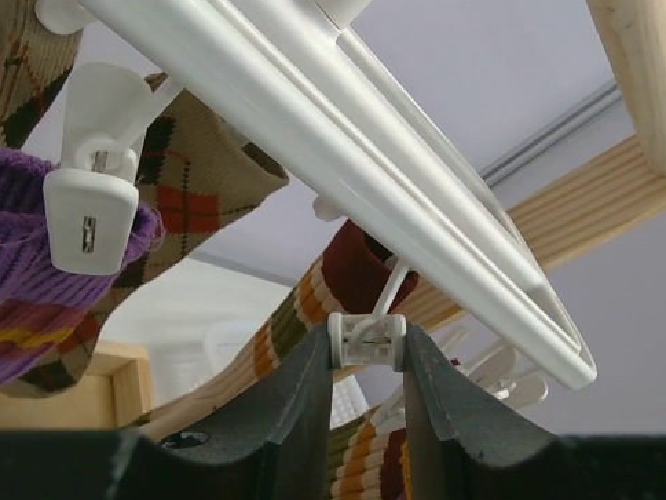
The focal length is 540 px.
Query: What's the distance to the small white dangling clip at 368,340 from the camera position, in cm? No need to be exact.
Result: 15 centimeters, roughly.
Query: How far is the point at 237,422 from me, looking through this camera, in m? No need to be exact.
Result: Its depth is about 0.08 meters.
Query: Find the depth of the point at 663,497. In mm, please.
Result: Roughly 30 millimeters.
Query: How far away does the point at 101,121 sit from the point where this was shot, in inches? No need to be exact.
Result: The point at 101,121 sits about 5 inches away.
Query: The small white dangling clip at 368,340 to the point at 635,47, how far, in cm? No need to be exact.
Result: ~15 centimeters
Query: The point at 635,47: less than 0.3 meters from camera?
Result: Yes
